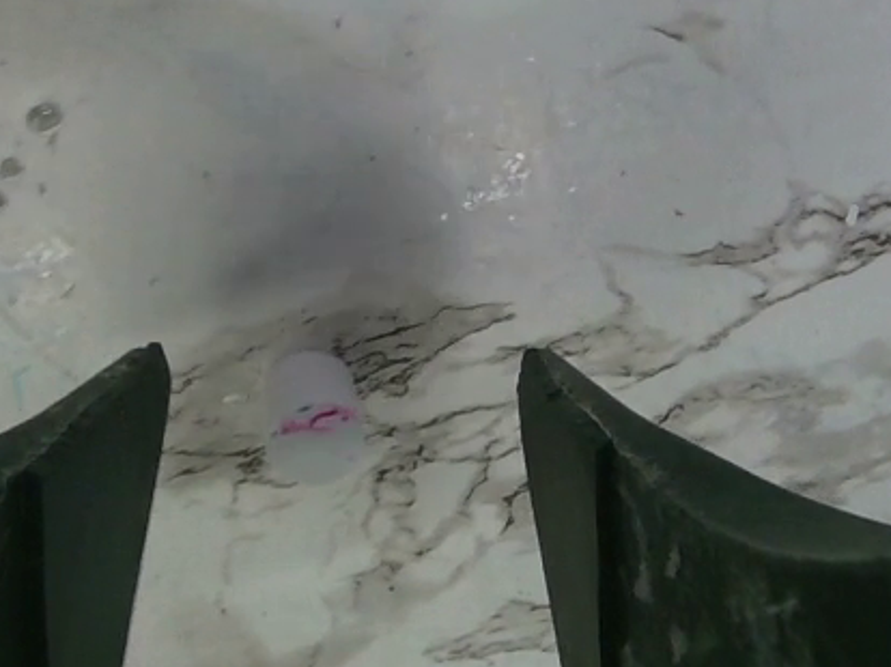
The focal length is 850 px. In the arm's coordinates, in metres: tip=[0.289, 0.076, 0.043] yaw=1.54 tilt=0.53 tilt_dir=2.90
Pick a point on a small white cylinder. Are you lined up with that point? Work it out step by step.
Small white cylinder: at (315, 444)
Spot straight below the gripper: (332, 305)
Error right in the image: about -0.005 m
Error up in the image: about -0.022 m
Image right, in the arm's axes = (cos(yaw), sin(yaw)) = (cos(1.54), sin(1.54)) = (0.031, 1.000)
Image up, in the arm's axes = (-sin(yaw), cos(yaw)) = (-1.000, 0.031)
Move = error right * image right + error up * image up = -0.005 * (0.031, 1.000) + (-0.022) * (-1.000, 0.031) = (0.022, -0.006) m
Target = tip + move = (0.289, 0.076) + (0.022, -0.006) = (0.311, 0.070) m
Length of the move = sqrt(0.022^2 + (-0.006)^2) = 0.023 m
Lined up (within 0.02 m)? 0.023 >= 0.02, so no
